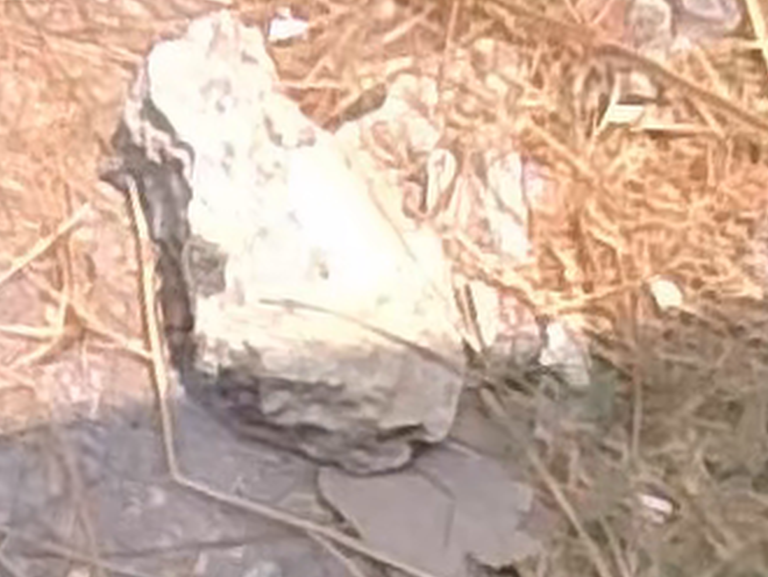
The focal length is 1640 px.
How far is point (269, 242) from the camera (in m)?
0.95
